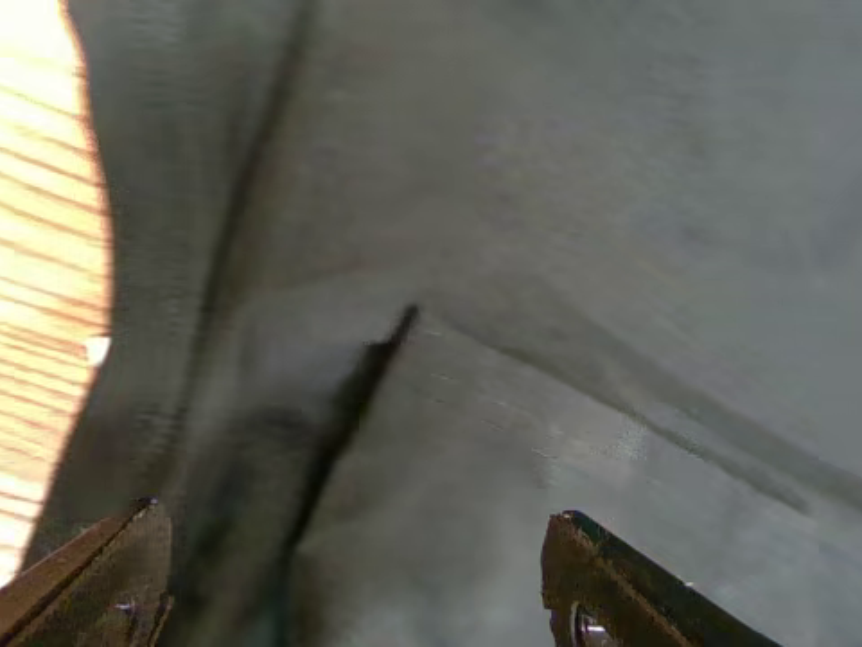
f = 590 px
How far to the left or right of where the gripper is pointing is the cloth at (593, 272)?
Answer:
Right 6.8 cm.
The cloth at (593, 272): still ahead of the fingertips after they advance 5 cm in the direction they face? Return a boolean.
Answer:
True
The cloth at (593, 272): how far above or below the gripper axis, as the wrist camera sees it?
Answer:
Up 1.1 cm.
